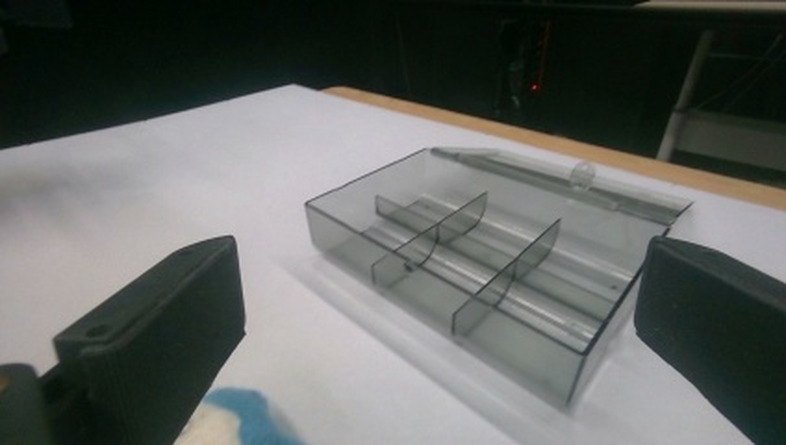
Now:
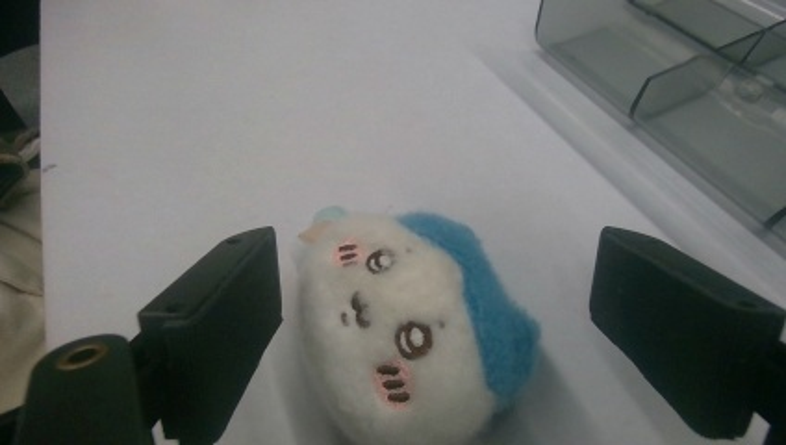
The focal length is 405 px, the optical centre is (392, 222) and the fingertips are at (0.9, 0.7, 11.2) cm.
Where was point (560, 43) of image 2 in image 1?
[333, 248]
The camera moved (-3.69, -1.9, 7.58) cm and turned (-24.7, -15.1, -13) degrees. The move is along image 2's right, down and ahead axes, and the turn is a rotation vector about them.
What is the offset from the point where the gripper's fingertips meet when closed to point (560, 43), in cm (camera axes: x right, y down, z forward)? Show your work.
In image 1: (333, 248)
Lens distortion: small
Without the rotation = (333, 248) rotated by (24.7, 15.1, 13) degrees = (457, 64)
Disparity in x = 457 - 560 = -103 px
Pixels from centre = 457 - 392 = 65 px
Depth = (focal length × move right - pixels from centre × move ahead) / disparity = (405 × (-3.69) - 65 × 7.58) / (-103) = (-1494.45 - 492.7) / (-103) = -1987.15 / (-103) = 19.3 cm
Right of the camera ≈ 8.1 cm
Down from the camera ≈ -8.6 cm
From the fingertips = (right, down, depth) - fingertips = (8.1, -8.6, 19.3) - (0.9, 0.7, 11.2) = (7.2, -9.3, 8.1) cm
Would the fingertips close on that exact spot? no
